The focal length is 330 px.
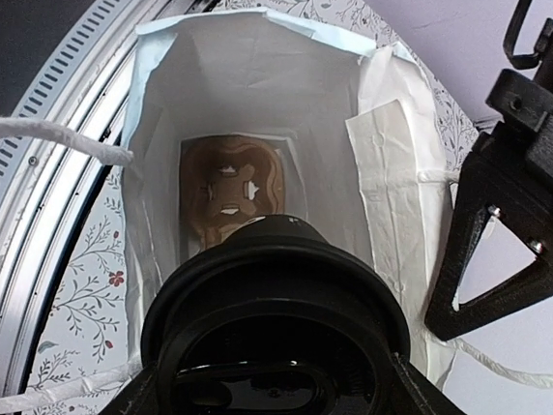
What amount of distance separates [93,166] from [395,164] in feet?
1.037

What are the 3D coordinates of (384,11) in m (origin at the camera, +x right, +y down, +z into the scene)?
(0.241, -0.438, 0.620)

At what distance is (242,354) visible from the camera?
8.3 cm

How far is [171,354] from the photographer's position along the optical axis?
0.257 ft

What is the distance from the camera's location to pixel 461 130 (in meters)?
0.707

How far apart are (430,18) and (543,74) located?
2.159ft

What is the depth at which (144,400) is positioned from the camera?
2.85 inches

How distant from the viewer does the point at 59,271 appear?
301mm

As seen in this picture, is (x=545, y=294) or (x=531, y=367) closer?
(x=545, y=294)

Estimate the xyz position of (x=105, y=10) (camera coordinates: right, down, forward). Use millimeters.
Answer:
(-214, -249, 325)

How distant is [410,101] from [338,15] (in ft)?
1.598

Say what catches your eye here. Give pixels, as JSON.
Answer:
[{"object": "brown cup tray", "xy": [228, 183]}, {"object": "open white bag", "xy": [251, 68]}]

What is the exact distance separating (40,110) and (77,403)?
34.4cm

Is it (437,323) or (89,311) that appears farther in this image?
(89,311)

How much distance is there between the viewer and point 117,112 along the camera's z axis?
1.112ft

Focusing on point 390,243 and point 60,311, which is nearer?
point 390,243

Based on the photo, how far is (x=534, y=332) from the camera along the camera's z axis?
480 millimetres

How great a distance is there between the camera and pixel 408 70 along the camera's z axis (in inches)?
5.19
